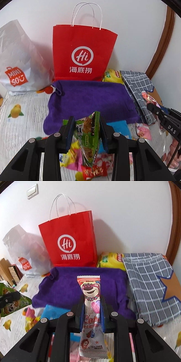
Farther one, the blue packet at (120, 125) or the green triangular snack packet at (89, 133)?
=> the blue packet
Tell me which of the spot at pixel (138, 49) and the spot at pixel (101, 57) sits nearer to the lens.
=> the spot at pixel (101, 57)
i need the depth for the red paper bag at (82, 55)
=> 0.308 metres
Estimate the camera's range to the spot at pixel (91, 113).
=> 0.316 metres
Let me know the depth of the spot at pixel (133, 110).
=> 0.330 metres
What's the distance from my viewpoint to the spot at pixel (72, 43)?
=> 0.265 metres
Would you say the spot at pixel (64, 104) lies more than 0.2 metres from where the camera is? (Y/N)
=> Y
